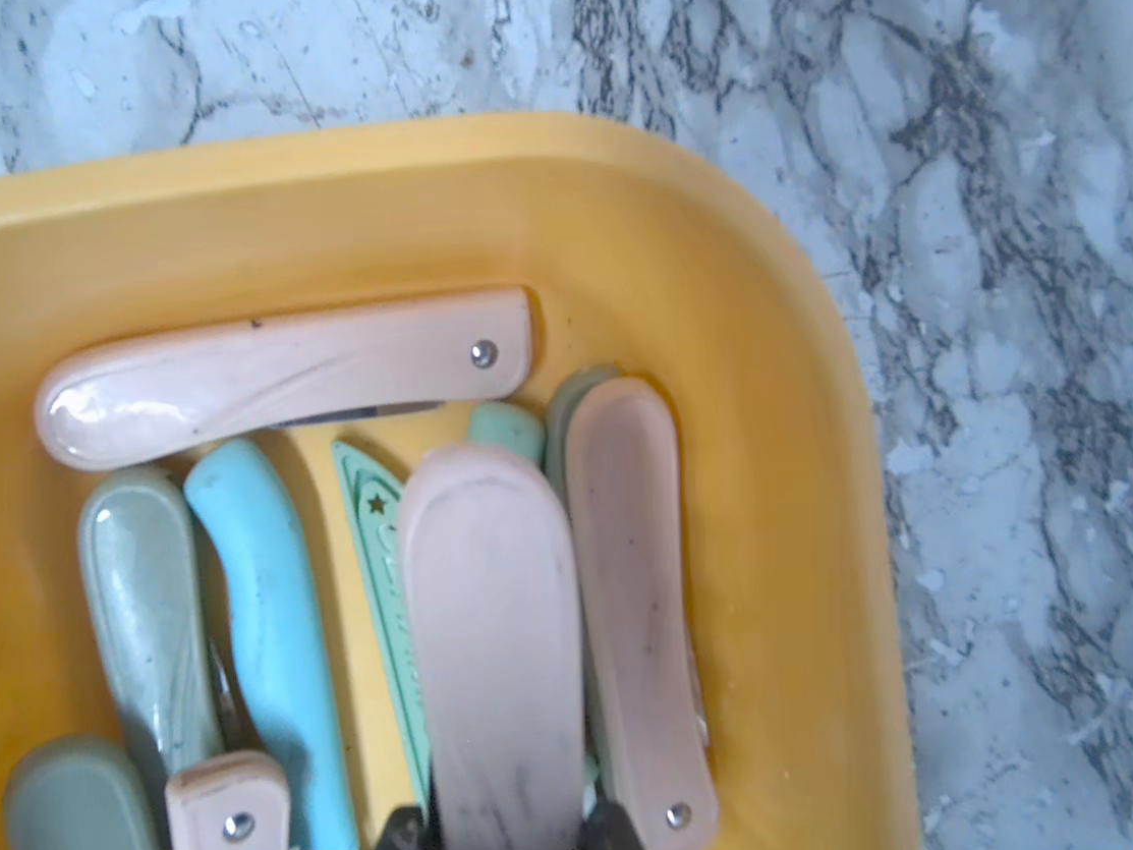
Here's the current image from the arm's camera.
The estimated depth of the pink fruit knife at column 495, row 643 from the camera is 8.4 cm.
Taking its longest dimension, the pink knife set crosswise at column 288, row 374 measures about 10.0 cm.
A string stretched from the pink knife set crosswise at column 288, row 374 to the pink fruit knife at column 495, row 643 would measure 7.7 cm.
